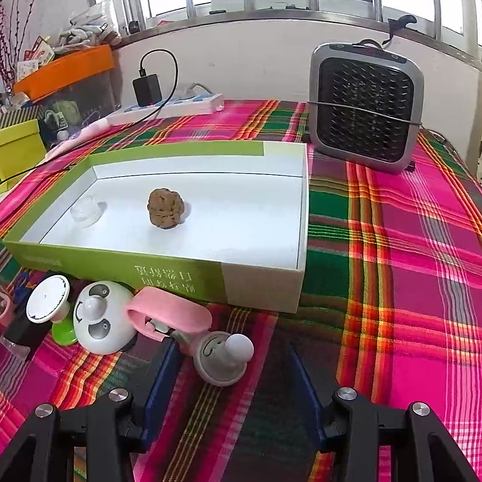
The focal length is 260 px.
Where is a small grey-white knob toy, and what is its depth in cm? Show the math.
Location: (225, 359)
Edge pixels: (190, 354), (247, 362)
Span in the image = sqrt((247 - 190)^2 + (362 - 354)^2) = 58 px
Physical span: about 2.5 cm
Distance from the camera = focal length * physical span / span in the image = 260 * 2.5 / 58 = 11.2 cm
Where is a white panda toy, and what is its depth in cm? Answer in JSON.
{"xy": [104, 323], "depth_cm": 12.8}
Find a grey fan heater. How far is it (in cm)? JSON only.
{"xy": [365, 108], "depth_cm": 18.3}
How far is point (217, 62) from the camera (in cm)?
45.1
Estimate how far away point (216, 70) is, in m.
0.469
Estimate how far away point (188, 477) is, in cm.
9.1
